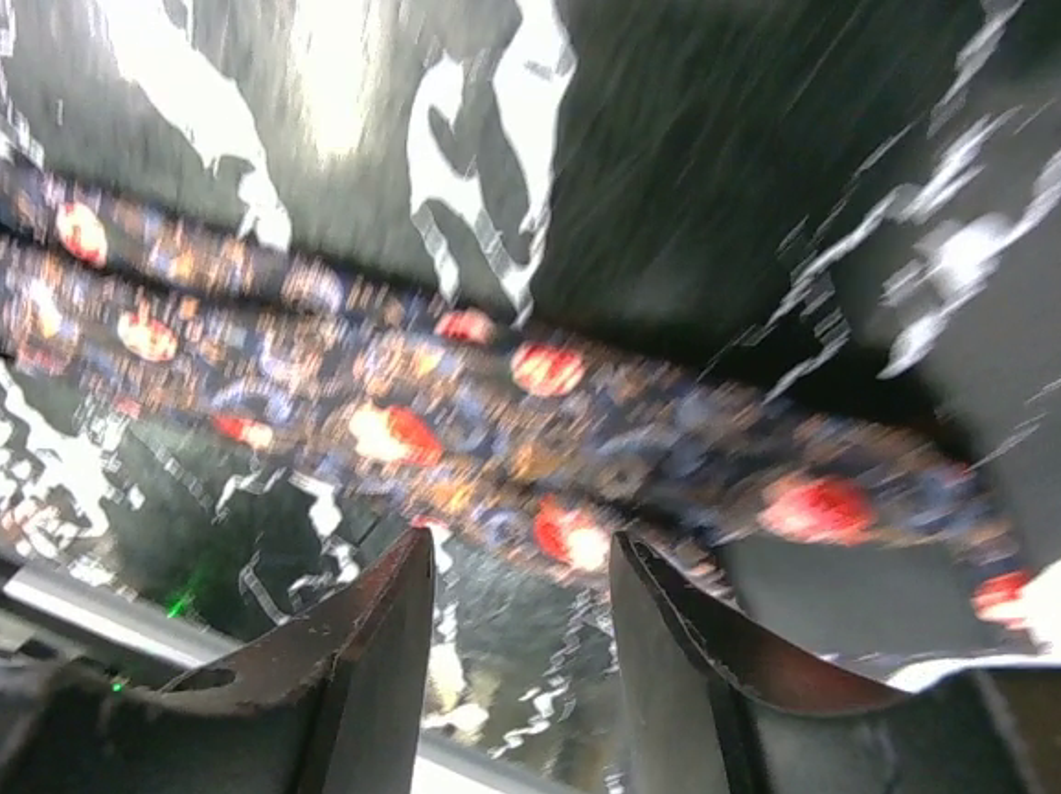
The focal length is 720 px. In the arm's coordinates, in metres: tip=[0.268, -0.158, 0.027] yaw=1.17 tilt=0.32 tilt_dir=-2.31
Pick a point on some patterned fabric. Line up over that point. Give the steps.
Patterned fabric: pixel (536, 440)
Going straight down, the gripper lands at: (538, 497)
Offset right in the image: about 0.000 m
Offset up in the image: about 0.018 m
Image right, in the arm's axes = (cos(yaw), sin(yaw)) = (cos(1.17), sin(1.17)) = (0.390, 0.921)
Image up, in the arm's axes = (-sin(yaw), cos(yaw)) = (-0.921, 0.390)
Move = offset right * image right + offset up * image up = 0.000 * (0.390, 0.921) + 0.018 * (-0.921, 0.390) = (-0.017, 0.007) m
Target = tip + move = (0.268, -0.158) + (-0.017, 0.007) = (0.251, -0.151) m
Distance to move = sqrt((-0.017)^2 + 0.007^2) = 0.018 m
Lined up before the move (within 0.02 m)? 0.018 < 0.02, so yes
